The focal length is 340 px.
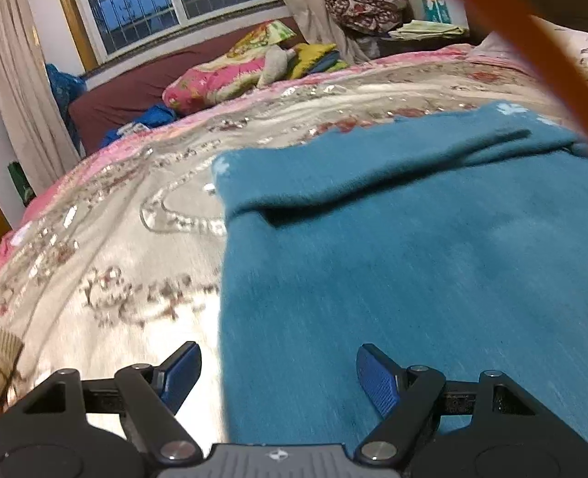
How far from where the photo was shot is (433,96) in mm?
602

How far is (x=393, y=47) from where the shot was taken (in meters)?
1.620

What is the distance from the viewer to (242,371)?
0.518ft

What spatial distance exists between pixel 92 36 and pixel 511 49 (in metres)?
2.483

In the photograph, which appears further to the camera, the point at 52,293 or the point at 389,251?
the point at 52,293

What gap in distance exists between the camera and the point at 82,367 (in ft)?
0.679

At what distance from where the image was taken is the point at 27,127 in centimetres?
159.7

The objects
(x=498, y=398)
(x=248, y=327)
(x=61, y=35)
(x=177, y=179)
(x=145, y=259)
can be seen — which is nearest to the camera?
(x=498, y=398)

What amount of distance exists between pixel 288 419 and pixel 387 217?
0.527ft

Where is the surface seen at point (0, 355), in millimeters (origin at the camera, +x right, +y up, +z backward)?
(-278, -103, -220)

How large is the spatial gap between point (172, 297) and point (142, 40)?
7.797 feet

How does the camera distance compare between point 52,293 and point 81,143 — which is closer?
point 52,293

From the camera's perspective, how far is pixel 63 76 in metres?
1.728

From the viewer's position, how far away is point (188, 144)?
65.3 cm

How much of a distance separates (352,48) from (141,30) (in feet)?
4.775

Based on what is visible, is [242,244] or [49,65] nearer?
[242,244]

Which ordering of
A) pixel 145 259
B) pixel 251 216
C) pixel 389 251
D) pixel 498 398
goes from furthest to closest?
1. pixel 145 259
2. pixel 251 216
3. pixel 389 251
4. pixel 498 398

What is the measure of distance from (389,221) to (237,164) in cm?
17.1

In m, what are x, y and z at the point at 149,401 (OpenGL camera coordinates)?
(-0.037, -0.041, -0.074)

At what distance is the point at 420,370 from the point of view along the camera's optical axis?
9.8cm

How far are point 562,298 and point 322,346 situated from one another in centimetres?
14.2

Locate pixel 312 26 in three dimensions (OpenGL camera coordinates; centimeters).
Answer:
(13.2, 135.6, -187.9)

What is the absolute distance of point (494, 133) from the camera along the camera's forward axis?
11.65 inches
